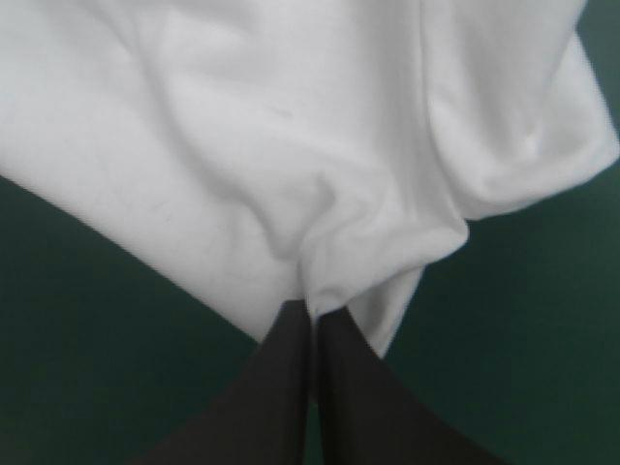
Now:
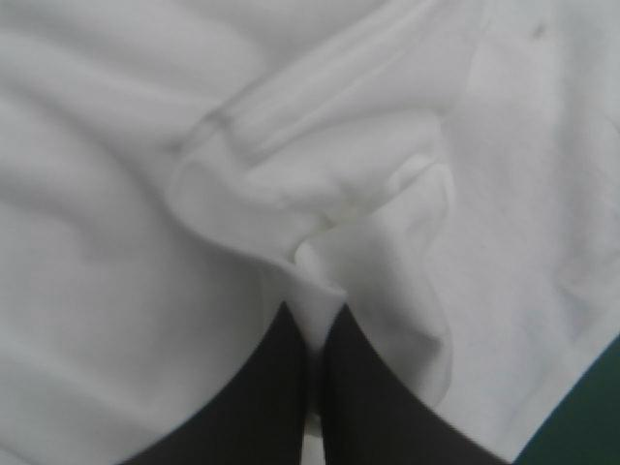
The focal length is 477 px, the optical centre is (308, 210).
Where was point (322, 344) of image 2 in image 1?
on the gripper
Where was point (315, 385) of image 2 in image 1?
on the gripper
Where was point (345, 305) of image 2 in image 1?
on the gripper
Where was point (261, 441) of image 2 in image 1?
on the gripper
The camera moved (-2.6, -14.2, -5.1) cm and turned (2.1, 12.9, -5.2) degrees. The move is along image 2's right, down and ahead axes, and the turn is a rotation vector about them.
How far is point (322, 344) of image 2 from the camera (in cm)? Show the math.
Match in image 1: it moves with the camera, so can't triangulate
Estimated depth ~ 10.1 cm
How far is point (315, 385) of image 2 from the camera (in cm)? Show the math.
Match in image 1: it moves with the camera, so can't triangulate
Estimated depth ~ 11.3 cm
